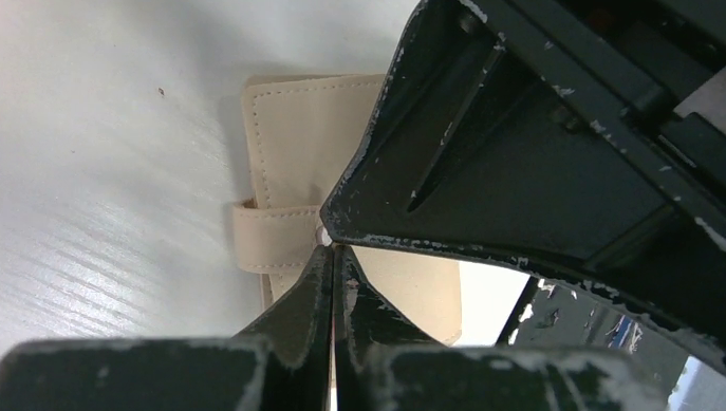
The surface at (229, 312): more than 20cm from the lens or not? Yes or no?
No.
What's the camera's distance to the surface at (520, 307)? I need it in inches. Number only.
8.4
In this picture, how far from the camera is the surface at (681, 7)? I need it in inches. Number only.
2.4
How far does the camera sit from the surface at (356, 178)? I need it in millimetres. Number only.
129
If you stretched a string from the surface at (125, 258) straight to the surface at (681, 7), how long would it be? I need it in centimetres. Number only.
15.3
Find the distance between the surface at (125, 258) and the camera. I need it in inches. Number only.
5.8
